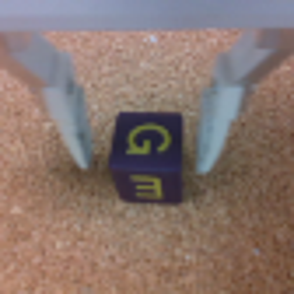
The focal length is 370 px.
The real width of the purple block is roughly 32 mm.
